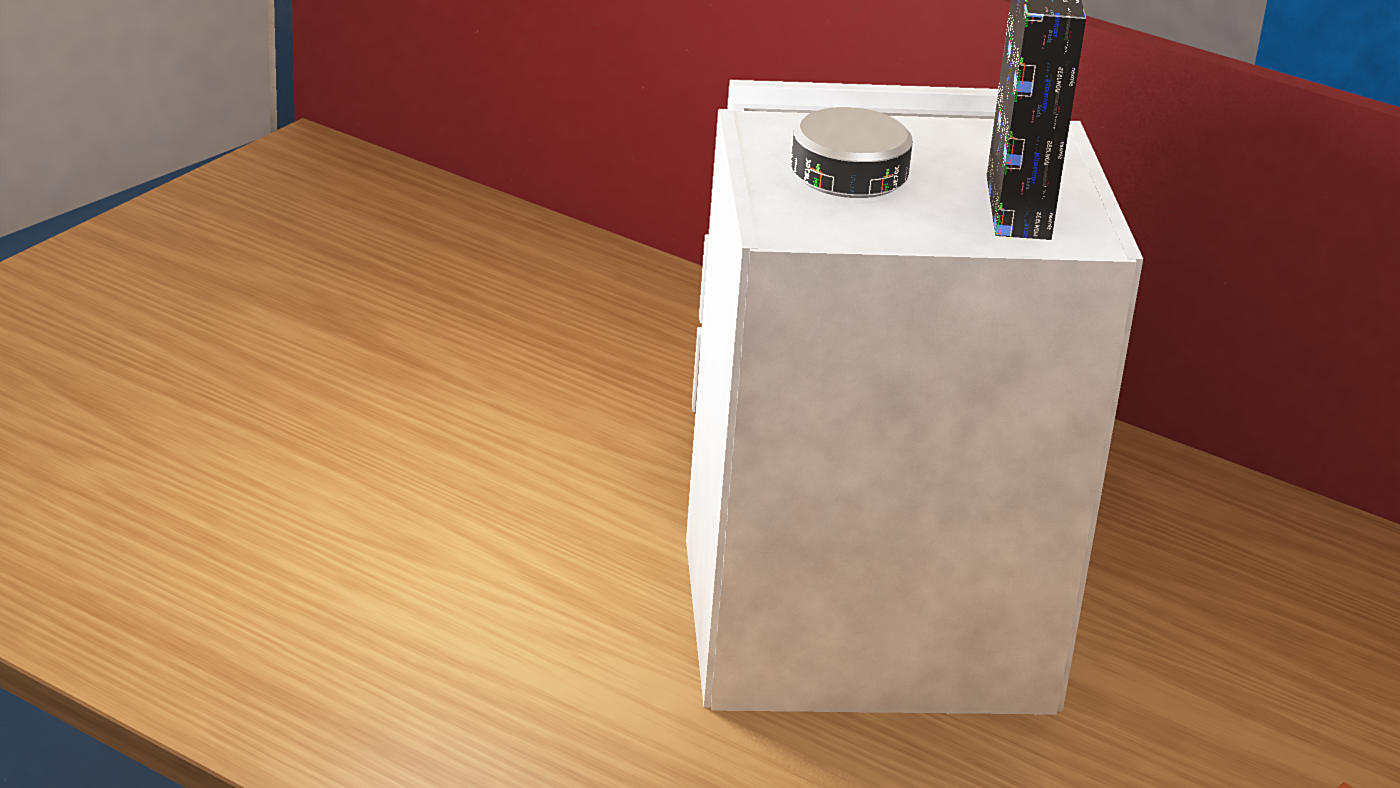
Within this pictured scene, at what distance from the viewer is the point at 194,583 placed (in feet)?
6.468

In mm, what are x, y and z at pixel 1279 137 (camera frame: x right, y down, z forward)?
(484, -214, 2076)

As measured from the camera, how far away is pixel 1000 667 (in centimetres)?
187.2

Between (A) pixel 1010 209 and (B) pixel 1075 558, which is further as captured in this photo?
(B) pixel 1075 558

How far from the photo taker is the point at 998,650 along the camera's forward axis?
1864mm

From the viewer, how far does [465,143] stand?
8.522 ft

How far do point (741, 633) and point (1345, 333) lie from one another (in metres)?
0.630

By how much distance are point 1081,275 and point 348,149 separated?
1.164m

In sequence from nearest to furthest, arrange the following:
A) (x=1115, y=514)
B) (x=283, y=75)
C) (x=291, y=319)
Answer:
(x=1115, y=514) < (x=291, y=319) < (x=283, y=75)

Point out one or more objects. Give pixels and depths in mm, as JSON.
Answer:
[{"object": "box", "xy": [1033, 115], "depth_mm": 1669}]

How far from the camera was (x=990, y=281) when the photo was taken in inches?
66.87

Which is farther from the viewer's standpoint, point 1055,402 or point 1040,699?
point 1040,699

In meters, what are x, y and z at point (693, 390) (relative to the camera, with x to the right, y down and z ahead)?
(-0.006, -0.003, 2.215)

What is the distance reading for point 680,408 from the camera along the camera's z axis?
2.248 metres

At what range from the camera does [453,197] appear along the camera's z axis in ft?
8.457

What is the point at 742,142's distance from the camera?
1820 millimetres

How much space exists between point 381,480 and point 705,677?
1.294 ft

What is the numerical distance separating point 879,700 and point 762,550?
0.169 metres
